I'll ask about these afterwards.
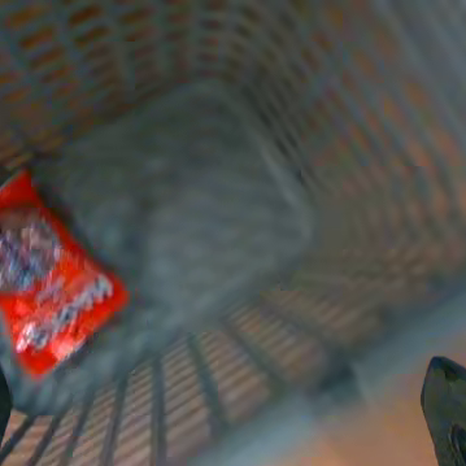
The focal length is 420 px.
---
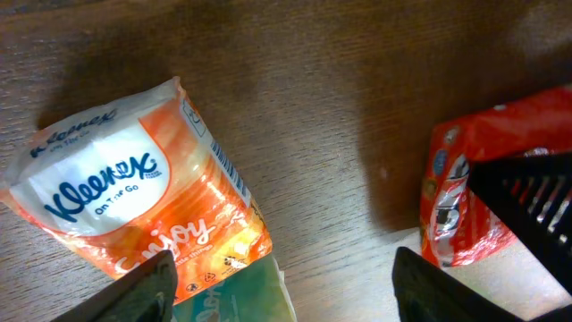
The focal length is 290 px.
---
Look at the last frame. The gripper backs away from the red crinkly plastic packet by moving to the left.
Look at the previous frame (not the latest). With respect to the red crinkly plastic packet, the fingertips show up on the right side of the frame.
